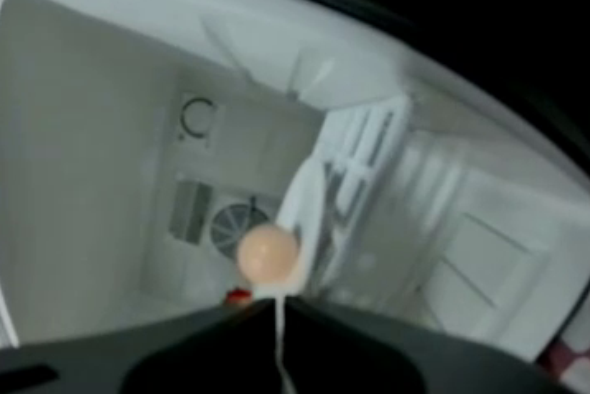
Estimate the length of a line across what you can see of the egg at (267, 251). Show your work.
True size ≈ 3.8 cm
Edge pixels: (264, 225), (271, 284)
Apparent size = √((271 − 264)² + (284 − 225)²) = 59 px
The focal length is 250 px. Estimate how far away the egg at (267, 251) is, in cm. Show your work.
Distance = focal length × true size ÷ apparent size = 250 × 3.8 ÷ 59 = 16.1 cm
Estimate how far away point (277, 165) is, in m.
0.285
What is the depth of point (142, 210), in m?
0.289
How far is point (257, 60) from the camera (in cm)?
12.3
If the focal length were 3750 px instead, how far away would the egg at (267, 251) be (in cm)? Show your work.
Distance = focal length × true size ÷ apparent size = 3750 × 3.8 ÷ 59 = 241.5 cm
